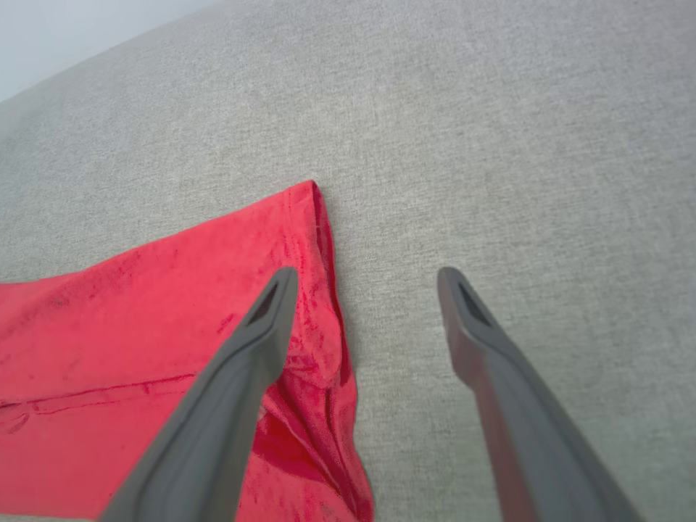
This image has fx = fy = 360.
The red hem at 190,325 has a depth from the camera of 190 millimetres.
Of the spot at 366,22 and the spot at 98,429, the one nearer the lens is the spot at 98,429.
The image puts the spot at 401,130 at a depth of 204 millimetres.
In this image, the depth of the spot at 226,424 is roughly 65 millimetres.
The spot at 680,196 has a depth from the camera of 151 millimetres.
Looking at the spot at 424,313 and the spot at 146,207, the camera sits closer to the spot at 424,313.
